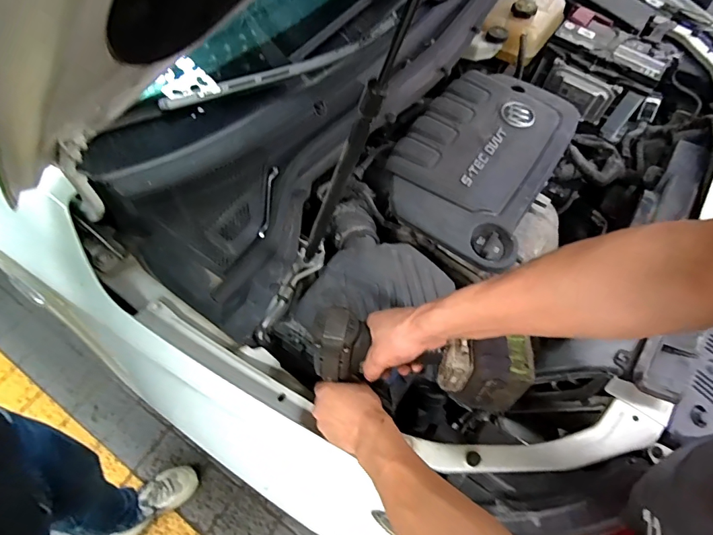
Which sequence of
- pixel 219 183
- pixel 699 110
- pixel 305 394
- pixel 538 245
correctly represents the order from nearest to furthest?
pixel 305 394, pixel 219 183, pixel 538 245, pixel 699 110

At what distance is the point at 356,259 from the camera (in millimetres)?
717

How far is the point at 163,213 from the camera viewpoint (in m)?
0.686

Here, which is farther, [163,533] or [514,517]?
[163,533]

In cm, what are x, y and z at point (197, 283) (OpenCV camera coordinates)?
(-25.8, 2.6, 68.4)

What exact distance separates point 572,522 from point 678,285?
435 mm

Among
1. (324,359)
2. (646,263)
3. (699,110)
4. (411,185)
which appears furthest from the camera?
(699,110)

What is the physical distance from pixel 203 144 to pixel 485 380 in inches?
24.01

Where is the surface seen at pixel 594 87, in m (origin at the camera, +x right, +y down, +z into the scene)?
(0.593, -0.447, 1.048)

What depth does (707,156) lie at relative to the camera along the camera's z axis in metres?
1.030

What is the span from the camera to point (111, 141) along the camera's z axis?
70.9cm

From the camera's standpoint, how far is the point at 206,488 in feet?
4.197

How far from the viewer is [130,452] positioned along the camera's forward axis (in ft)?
4.427

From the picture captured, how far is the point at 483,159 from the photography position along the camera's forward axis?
0.860 meters

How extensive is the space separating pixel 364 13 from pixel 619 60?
63.9 cm

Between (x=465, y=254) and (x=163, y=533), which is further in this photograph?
(x=163, y=533)

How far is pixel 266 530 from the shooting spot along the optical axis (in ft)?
4.010

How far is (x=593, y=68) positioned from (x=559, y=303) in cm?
93.7

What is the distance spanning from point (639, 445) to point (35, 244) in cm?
100.8

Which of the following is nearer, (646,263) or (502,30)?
(646,263)

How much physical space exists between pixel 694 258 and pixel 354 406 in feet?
1.245

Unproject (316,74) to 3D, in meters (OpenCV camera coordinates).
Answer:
(-0.080, -0.387, 0.848)

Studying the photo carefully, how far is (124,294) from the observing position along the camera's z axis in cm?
70.4
